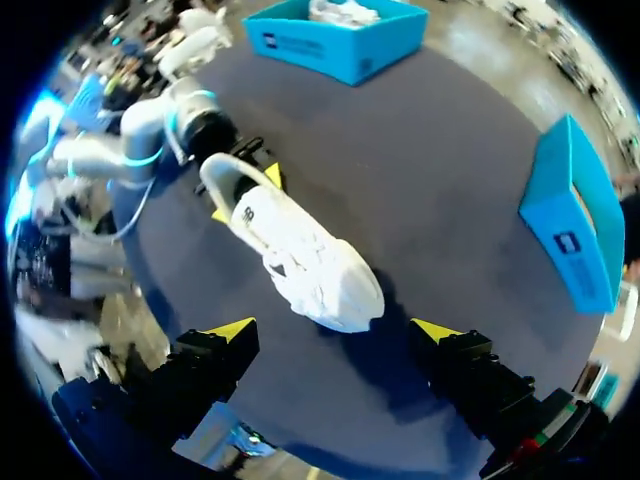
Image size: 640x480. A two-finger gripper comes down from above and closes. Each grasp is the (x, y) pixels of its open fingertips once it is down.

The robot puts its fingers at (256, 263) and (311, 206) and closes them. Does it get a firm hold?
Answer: Yes

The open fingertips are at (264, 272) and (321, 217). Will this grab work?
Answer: Yes

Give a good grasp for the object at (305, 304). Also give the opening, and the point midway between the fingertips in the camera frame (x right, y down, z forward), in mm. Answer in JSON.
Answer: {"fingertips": [[270, 280], [331, 228]], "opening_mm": 90, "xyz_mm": [-37, 10, 229]}

